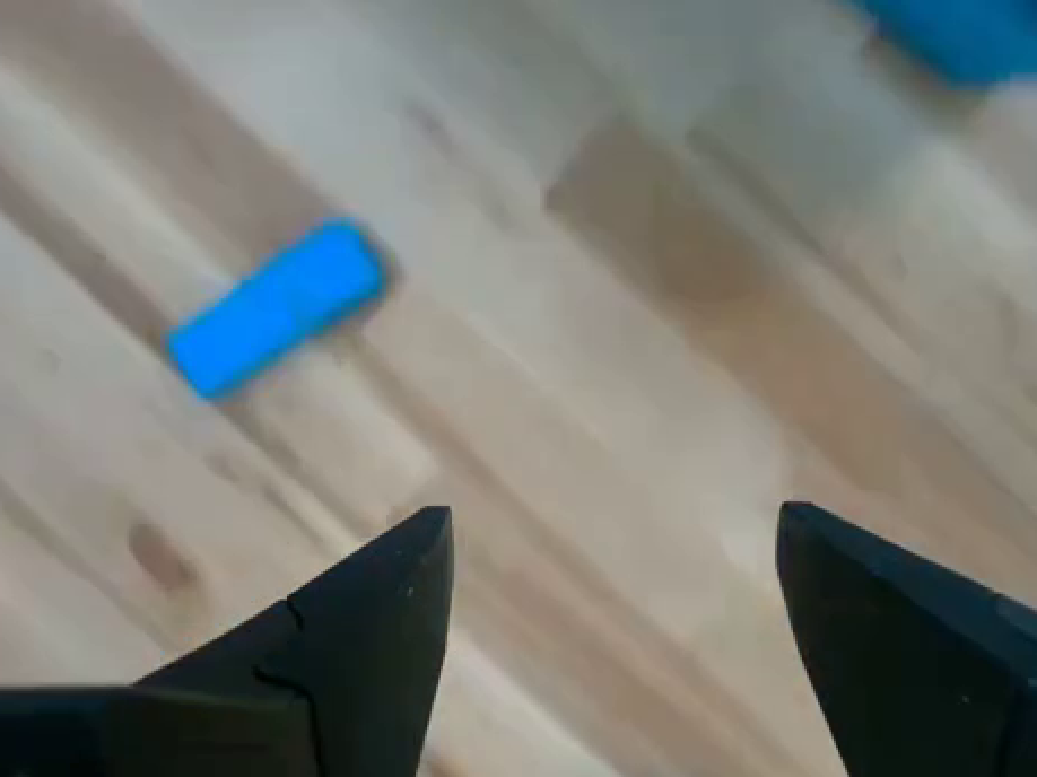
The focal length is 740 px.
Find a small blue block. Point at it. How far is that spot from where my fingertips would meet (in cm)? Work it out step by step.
Where the fingertips would meet: pixel (625, 533), depth ≈ 10.9 cm
Small blue block: pixel (321, 278), depth ≈ 23.9 cm
Forward = object depth − fingertip depth = 23.9 − 10.9 = 13.0 cm
Right of the fingertips ≈ -8.6 cm
Down from the fingertips ≈ -6.1 cm
Total distance = √(forward² + right² + down²) = √(13.0² + (-8.6)² + (-6.1)²) = 16.7 cm
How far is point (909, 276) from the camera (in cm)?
22.1
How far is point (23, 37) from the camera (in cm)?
25.4
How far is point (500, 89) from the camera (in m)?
0.231
